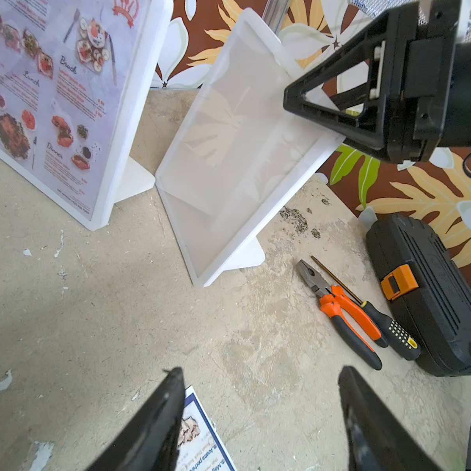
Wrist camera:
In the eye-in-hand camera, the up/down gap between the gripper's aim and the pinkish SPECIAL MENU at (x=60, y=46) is 118 mm up.
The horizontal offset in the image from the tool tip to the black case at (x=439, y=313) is 241 mm right.
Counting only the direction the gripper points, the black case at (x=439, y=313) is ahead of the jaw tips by 217 mm.
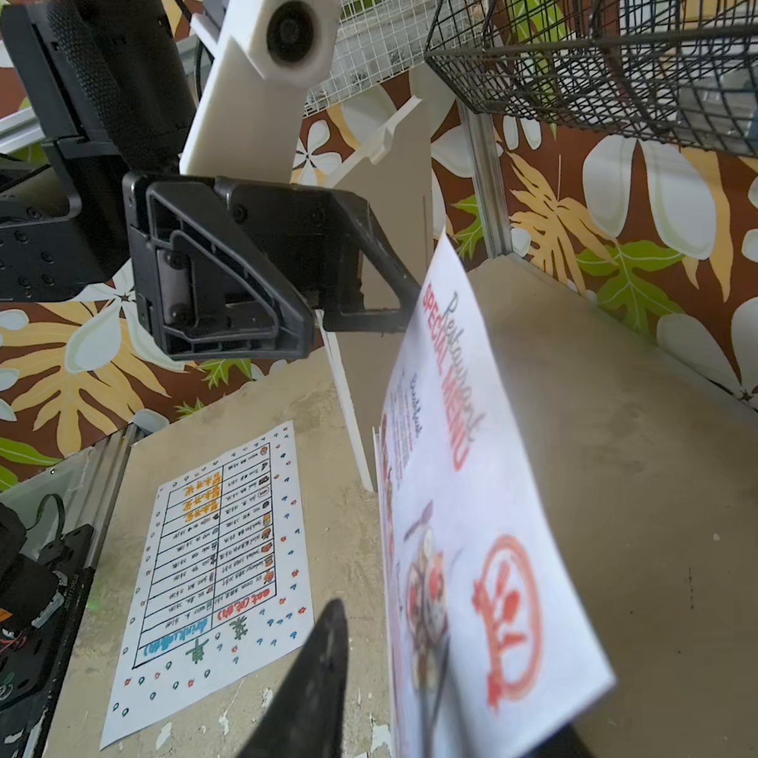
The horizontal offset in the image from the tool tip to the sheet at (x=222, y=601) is 194 mm left.
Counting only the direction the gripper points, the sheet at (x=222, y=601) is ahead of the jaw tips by 233 mm.
